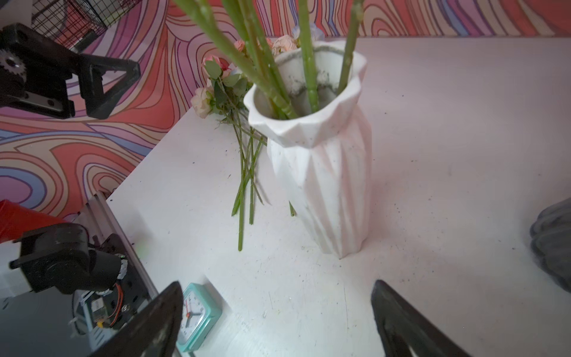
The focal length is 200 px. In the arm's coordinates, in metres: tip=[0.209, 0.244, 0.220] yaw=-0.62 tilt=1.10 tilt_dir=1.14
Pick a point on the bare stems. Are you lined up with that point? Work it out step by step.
Bare stems: at (241, 216)
Where the gripper would land if lowered straight down: (327, 311)
Offset right in the image ≈ -0.134 m
Offset up in the image ≈ 0.144 m
Image right, in the arm's axes = (cos(yaw), sin(yaw)) = (cos(-0.62), sin(-0.62)) = (0.814, -0.581)
Image up, in the arm's axes = (-sin(yaw), cos(yaw)) = (0.581, 0.814)
Move = offset right × image right + offset up × image up = -0.134 × (0.814, -0.581) + 0.144 × (0.581, 0.814) = (-0.025, 0.195) m
Goal = tip + move = (0.209, 0.244) + (-0.025, 0.195) = (0.184, 0.439) m
Length of the move = √((-0.025)² + 0.195²) = 0.197 m
Lined up (within 0.02 m)? 0.197 ≥ 0.02, so no
